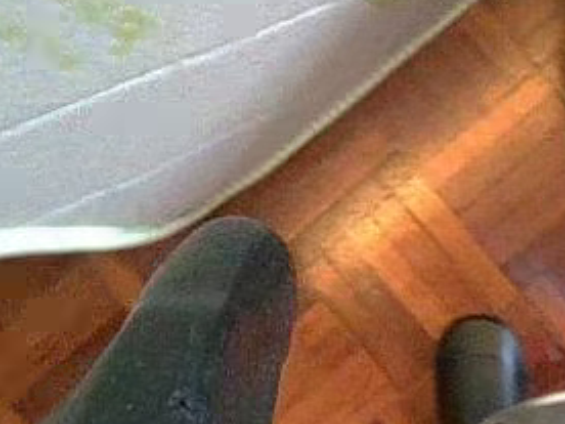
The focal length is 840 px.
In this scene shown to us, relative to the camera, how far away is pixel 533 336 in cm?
61.5

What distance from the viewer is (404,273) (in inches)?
25.00

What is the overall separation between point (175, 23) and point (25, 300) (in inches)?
16.66

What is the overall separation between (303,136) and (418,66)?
0.11 m

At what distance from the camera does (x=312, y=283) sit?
64.6cm

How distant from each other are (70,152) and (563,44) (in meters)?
0.42

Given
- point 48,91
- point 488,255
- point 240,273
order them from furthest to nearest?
1. point 488,255
2. point 48,91
3. point 240,273

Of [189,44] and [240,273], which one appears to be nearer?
[240,273]

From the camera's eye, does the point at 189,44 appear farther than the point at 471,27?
No

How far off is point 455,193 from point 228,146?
213mm

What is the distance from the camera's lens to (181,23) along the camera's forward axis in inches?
12.40

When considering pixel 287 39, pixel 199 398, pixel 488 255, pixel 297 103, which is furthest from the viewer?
pixel 488 255

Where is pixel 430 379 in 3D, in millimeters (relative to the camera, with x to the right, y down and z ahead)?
(113, 129, 627)

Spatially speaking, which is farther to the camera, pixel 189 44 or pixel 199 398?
pixel 189 44

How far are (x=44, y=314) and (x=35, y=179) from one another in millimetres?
351

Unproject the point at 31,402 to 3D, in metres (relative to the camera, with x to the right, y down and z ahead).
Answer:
(-0.189, 0.147, 0.675)

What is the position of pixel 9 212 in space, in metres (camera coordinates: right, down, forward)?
(-0.109, 0.000, 0.360)

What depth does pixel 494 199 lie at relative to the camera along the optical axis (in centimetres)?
62.6

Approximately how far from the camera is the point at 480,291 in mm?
624

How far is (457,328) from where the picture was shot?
0.61m

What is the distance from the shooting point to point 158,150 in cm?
41.4

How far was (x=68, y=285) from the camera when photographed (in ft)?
2.21
